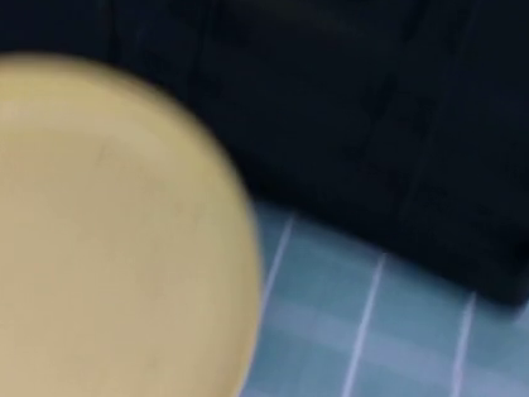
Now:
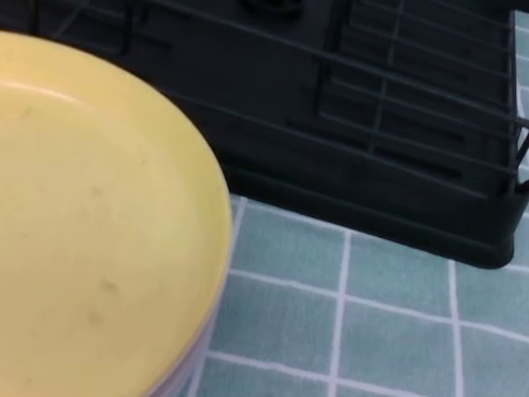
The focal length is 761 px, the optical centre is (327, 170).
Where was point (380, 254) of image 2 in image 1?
[402, 304]
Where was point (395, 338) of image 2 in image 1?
[400, 393]
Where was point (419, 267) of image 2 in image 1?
[435, 319]
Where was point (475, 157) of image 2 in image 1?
[514, 197]
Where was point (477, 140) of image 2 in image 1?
[522, 176]
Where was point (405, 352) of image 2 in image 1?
out of view
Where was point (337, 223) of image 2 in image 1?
[368, 268]
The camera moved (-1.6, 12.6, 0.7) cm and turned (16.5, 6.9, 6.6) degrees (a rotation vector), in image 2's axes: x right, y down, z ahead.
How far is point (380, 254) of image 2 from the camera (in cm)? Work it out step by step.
Match in image 1: (402, 304)
Lens distortion: small
Without the rotation = (402, 304) rotated by (-16.5, -6.9, -6.6) degrees = (342, 542)
Disparity in y = 542 − 254 = 288 px
Pixels from centre = 542 − 170 = 372 px
Depth = (focal length × move down − pixels from centre × move ahead) ÷ disparity = (761 × 12.6 − 372 × 0.7) ÷ 288 = (9588.6 − 260.4) ÷ 288 = 9328.2 ÷ 288 = 32.4 cm
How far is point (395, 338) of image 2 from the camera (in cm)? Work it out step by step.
Match in image 1: (400, 393)
Lens distortion: small
Without the rotation = (400, 393) rotated by (-16.5, -6.9, -6.6) degrees = (354, 652)
Disparity in y = 652 − 338 = 314 px
Pixels from centre = 652 − 170 = 482 px
Depth = (focal length × move down − pixels from centre × move ahead) ÷ disparity = (761 × 12.6 − 482 × 0.7) ÷ 314 = (9588.6 − 337.4) ÷ 314 = 9251.2 ÷ 314 = 29.5 cm
